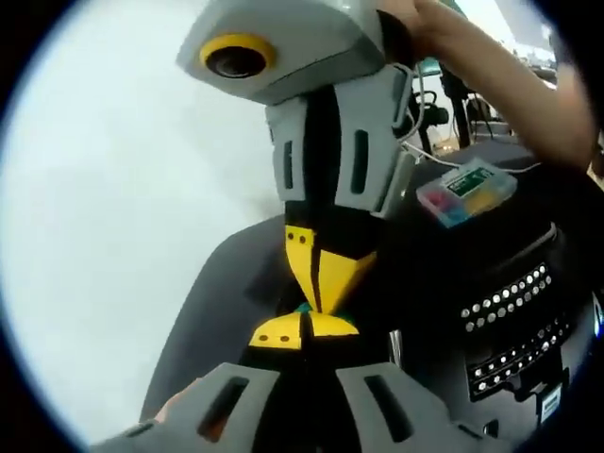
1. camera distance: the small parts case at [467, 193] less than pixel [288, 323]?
No.
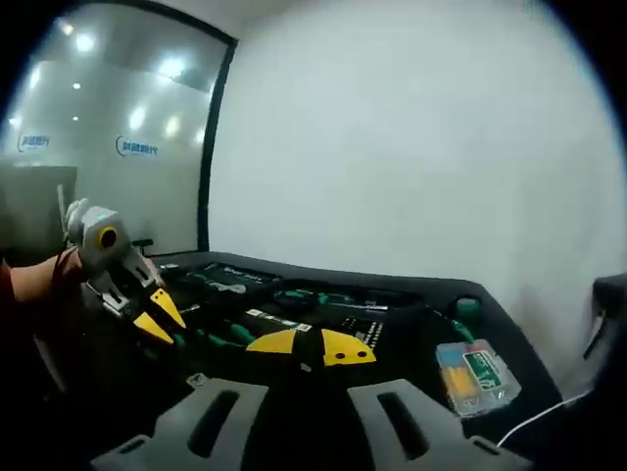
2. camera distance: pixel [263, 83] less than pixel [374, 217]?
No.
